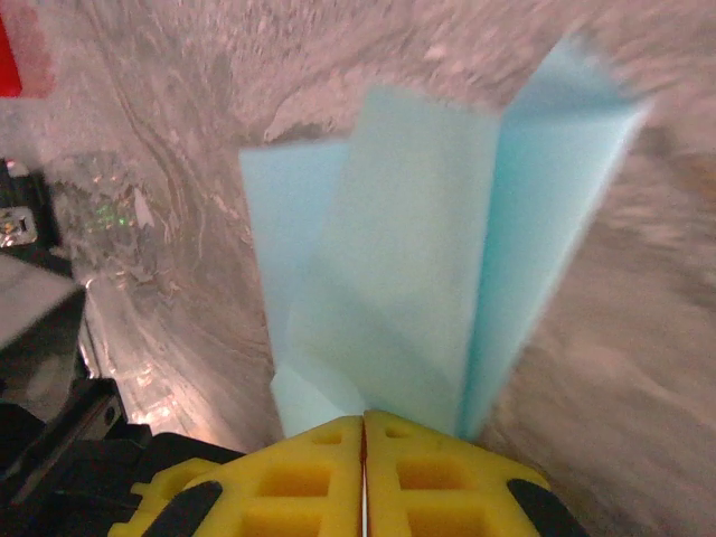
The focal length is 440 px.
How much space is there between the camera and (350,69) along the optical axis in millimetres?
79

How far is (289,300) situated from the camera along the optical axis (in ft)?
0.372

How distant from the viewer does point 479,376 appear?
0.073 m

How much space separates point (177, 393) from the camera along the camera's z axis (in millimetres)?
218

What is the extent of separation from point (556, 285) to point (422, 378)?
31 mm

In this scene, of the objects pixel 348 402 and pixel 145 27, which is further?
pixel 145 27

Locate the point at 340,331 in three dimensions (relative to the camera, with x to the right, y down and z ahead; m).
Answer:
(-0.004, 0.014, 0.096)

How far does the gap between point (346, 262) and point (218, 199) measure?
0.061 metres

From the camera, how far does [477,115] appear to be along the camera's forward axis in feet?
0.206

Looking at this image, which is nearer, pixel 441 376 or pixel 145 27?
pixel 441 376

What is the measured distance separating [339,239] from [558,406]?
1.95 inches

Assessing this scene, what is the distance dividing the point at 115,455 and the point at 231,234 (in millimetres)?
70

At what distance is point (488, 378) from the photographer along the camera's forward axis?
72 mm

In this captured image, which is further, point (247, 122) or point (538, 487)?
point (247, 122)

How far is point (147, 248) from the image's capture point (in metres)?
0.195

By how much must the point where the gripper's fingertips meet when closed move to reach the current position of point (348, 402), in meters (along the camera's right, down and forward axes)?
(-0.004, -0.005, 0.007)

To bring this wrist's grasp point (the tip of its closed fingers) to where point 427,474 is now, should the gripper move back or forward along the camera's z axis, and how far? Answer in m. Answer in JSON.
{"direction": "back", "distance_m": 0.021}

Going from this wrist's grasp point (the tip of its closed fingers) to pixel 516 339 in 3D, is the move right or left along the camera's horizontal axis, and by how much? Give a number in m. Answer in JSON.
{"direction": "right", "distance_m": 0.023}

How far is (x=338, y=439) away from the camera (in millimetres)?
80

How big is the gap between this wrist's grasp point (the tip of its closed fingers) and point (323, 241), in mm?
42

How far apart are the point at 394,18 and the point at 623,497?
0.079 m

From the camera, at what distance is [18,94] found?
13.48 inches

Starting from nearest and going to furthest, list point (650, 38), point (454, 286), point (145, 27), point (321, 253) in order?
point (650, 38) → point (454, 286) → point (321, 253) → point (145, 27)

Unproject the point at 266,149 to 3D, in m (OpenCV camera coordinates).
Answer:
(-0.022, -0.029, 0.105)

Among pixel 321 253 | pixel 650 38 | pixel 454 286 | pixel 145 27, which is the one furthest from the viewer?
pixel 145 27

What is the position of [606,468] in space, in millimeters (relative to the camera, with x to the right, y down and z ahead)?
(35, 28, 62)

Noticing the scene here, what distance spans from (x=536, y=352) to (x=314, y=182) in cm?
5.5
